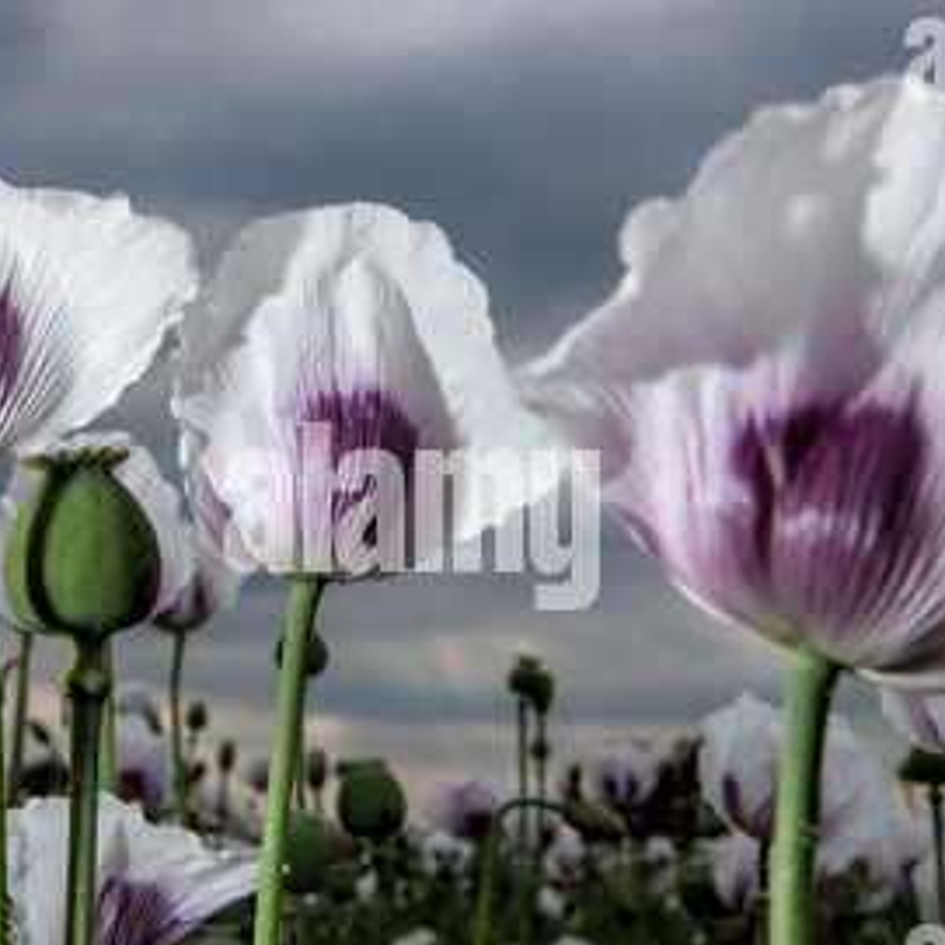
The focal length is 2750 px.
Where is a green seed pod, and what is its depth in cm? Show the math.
Location: (81, 549)
Edges: (78, 451), (85, 636)
Apparent span = sqrt((85 - 78)^2 + (636 - 451)^2) = 185 px
Real span ≈ 3.7 cm
Depth = focal length * real span / apparent span = 2750 * 3.7 / 185 = 55.0 cm
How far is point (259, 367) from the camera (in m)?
0.570
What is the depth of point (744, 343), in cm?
43.7
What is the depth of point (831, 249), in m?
0.425
